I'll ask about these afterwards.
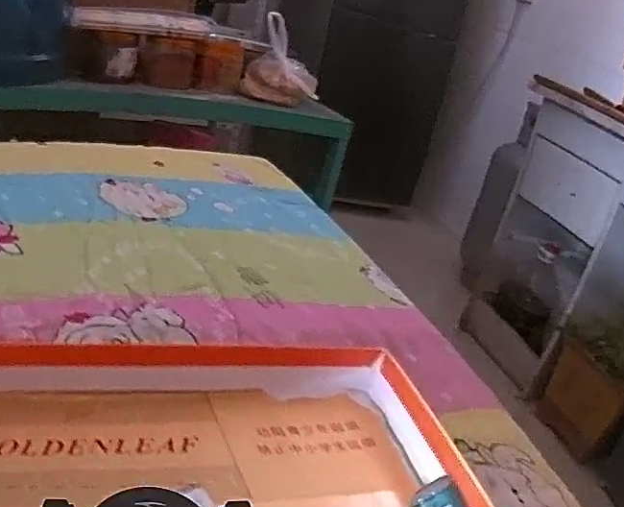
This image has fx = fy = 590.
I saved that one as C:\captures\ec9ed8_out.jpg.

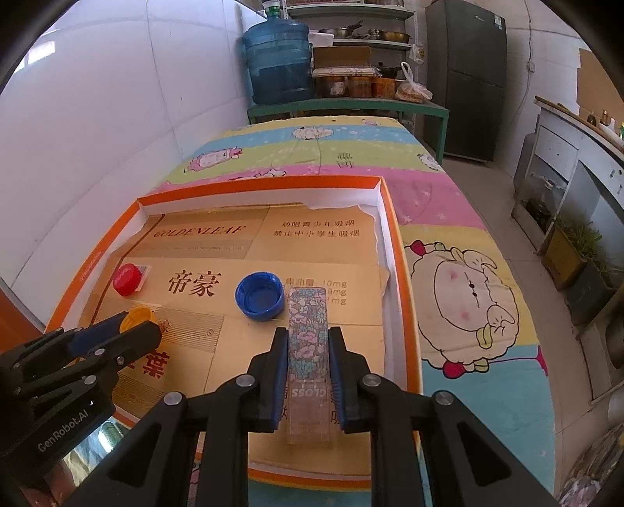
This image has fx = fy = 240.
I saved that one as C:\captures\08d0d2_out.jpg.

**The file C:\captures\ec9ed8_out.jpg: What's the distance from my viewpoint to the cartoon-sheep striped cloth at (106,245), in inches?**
18.2

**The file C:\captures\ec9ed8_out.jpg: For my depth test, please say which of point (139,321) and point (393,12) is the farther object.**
point (393,12)

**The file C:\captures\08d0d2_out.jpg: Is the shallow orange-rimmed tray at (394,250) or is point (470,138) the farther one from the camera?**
point (470,138)

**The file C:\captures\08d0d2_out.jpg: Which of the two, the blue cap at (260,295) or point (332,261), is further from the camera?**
point (332,261)

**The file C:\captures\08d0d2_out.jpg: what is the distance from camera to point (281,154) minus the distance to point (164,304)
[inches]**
7.5

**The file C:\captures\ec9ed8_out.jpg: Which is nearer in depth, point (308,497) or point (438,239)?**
point (308,497)

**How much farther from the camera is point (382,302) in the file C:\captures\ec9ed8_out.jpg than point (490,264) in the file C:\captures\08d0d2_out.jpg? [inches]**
13.9

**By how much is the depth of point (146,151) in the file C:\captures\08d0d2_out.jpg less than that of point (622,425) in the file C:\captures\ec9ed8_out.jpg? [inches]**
35.2

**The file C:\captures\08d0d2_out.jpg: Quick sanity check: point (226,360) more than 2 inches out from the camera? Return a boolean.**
true

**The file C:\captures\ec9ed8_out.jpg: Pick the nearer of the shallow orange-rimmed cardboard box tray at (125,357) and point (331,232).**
shallow orange-rimmed cardboard box tray at (125,357)

